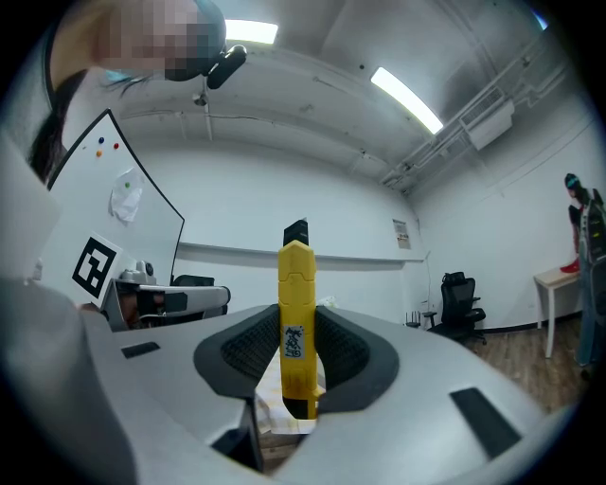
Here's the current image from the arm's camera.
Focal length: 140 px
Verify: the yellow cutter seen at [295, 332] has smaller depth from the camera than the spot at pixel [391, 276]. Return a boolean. true
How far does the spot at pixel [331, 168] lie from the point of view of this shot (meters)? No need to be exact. Its depth is about 2.23m.
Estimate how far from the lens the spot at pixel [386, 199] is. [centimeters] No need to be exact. Depth: 247cm.
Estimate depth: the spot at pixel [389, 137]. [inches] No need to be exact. That's 73in.
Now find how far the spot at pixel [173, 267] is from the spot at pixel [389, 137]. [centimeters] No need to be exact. About 348cm apart.
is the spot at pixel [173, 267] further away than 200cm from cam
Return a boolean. false
